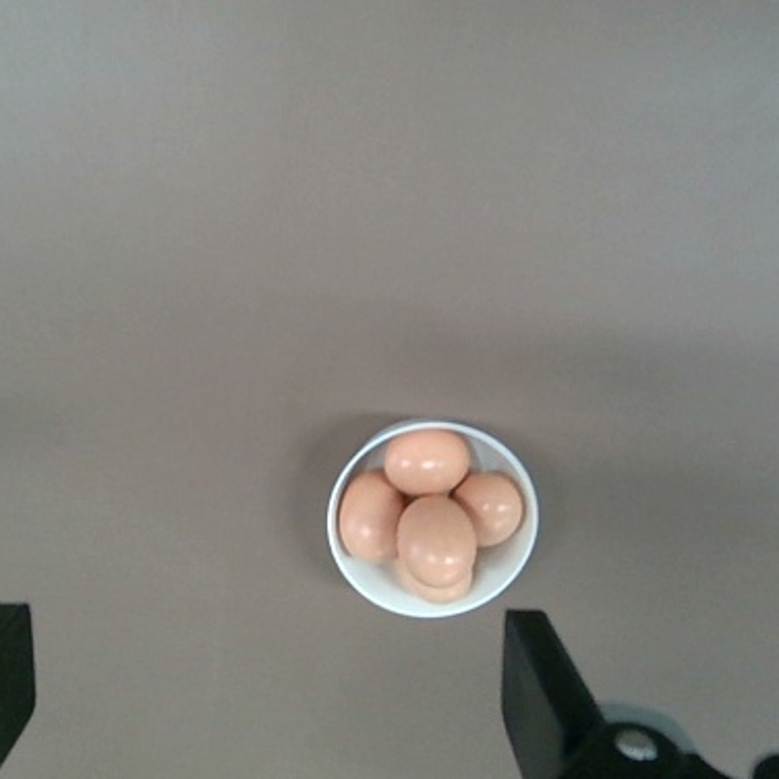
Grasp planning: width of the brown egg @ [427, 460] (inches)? 1.9
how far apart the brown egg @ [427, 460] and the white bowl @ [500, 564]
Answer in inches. 3.3
